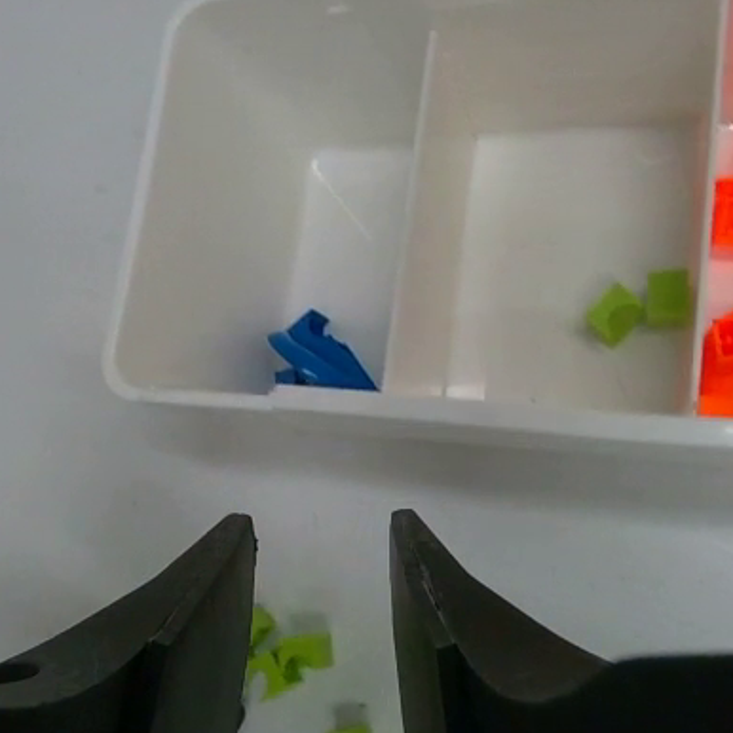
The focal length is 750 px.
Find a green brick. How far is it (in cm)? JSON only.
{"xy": [612, 319], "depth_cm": 25.6}
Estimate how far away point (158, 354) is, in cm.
25.7
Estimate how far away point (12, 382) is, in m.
0.382
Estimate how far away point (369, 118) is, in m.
0.302
